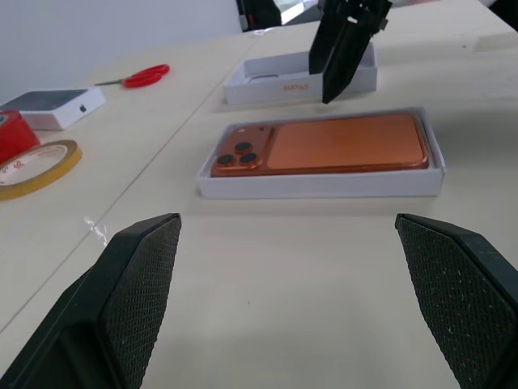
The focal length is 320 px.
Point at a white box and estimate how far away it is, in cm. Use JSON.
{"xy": [413, 182], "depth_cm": 20.6}
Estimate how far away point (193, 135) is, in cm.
35.4
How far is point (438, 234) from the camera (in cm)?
8.0
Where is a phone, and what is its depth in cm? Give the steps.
Position in the image: (378, 142)
Edge pixels: (219, 152), (423, 140)
Apparent span = sqrt((423 - 219)^2 + (152 - 140)^2) = 204 px
Actual span ≈ 15.4 cm
Depth = focal length * actual span / apparent span = 320 * 15.4 / 204 = 24.2 cm
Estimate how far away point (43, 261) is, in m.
0.24
